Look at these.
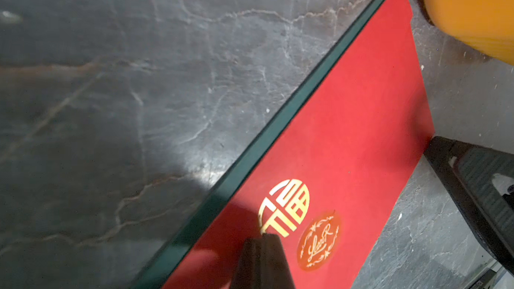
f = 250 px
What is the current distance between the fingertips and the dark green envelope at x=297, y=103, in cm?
5.5cm

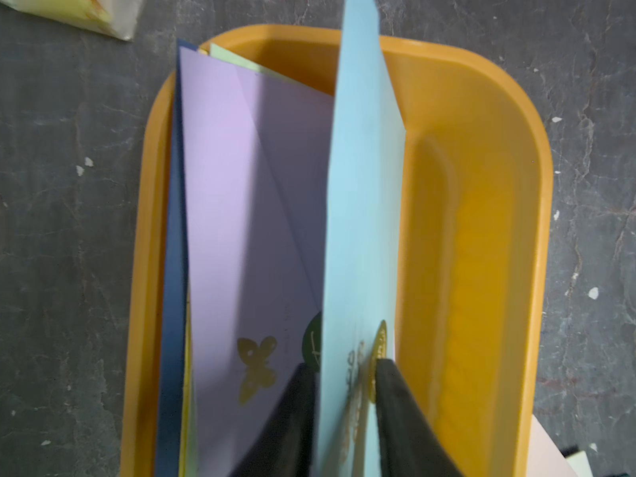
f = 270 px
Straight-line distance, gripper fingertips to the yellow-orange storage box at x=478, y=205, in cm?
10.6cm

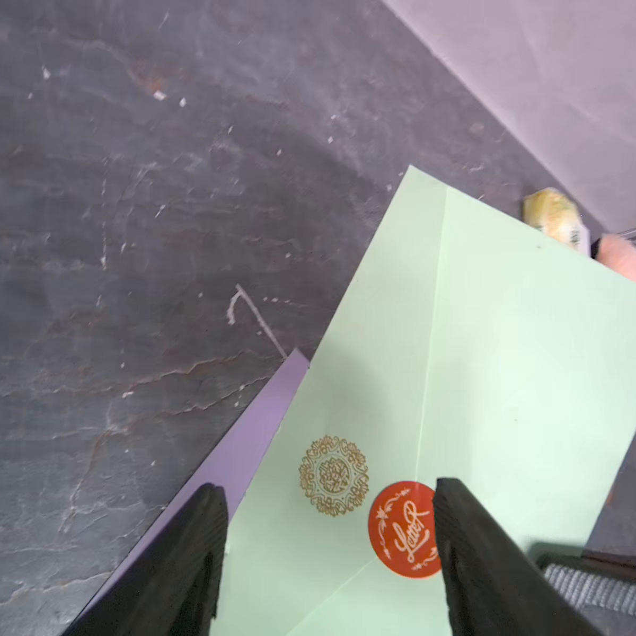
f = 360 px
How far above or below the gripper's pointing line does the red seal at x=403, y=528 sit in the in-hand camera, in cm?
Down by 2.9cm

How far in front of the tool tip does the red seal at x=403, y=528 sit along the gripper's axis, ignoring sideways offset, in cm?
1.3cm

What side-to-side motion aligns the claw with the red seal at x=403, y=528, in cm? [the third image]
Right by 2.5cm

